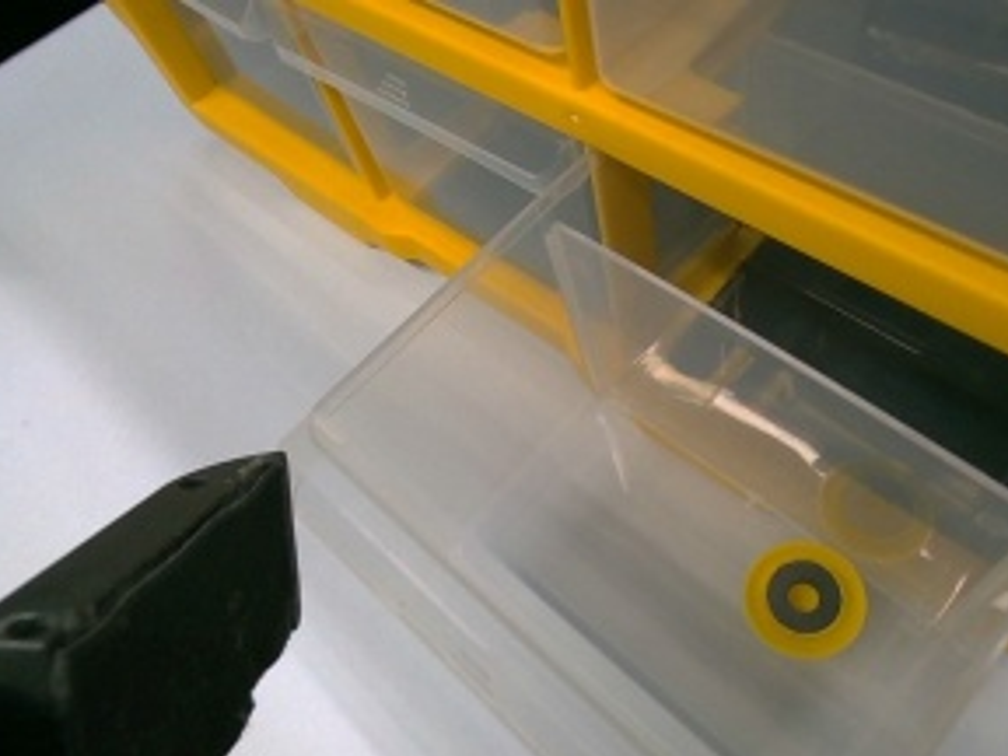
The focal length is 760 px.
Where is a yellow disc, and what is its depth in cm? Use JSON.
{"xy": [806, 586], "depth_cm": 18.8}
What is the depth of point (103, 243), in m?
0.33
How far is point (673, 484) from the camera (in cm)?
23.6
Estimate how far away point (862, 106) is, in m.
0.12
